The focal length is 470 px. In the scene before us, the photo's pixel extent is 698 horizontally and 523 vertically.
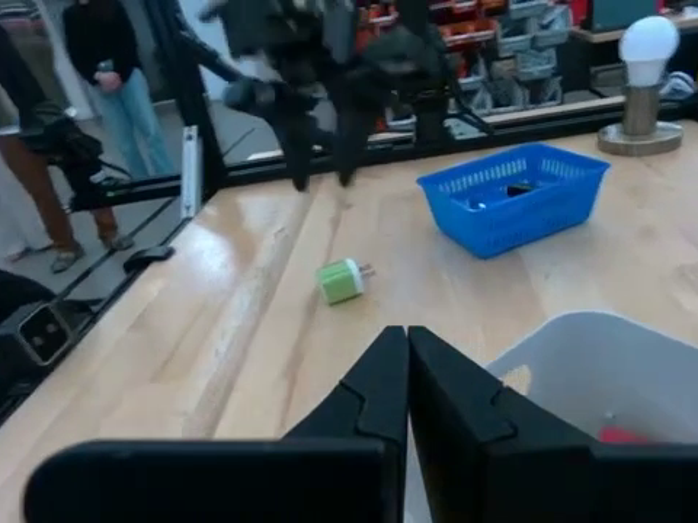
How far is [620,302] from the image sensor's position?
346mm

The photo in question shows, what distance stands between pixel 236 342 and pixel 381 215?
0.248 meters

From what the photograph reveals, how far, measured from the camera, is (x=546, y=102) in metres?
2.109

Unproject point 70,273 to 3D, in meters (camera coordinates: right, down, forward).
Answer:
(-1.529, 0.068, 2.592)

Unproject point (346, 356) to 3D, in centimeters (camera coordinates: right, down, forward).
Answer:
(-0.1, 7.2, 35.6)

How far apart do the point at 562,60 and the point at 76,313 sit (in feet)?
7.124

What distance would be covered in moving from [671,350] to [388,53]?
241 millimetres

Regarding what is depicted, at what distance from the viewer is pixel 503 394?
0.070 meters

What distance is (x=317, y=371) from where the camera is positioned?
0.348 meters

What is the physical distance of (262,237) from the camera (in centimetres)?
58.0

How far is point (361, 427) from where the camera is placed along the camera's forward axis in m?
0.060

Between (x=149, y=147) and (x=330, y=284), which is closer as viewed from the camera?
(x=330, y=284)

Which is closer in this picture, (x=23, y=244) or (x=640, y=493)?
(x=640, y=493)

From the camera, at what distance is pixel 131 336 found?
0.442 metres

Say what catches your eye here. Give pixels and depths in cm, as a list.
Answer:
- blue basket [519,199]: 41.0 cm

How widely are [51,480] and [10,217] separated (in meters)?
3.379

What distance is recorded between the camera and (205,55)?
699 millimetres

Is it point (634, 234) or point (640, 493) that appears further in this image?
point (634, 234)
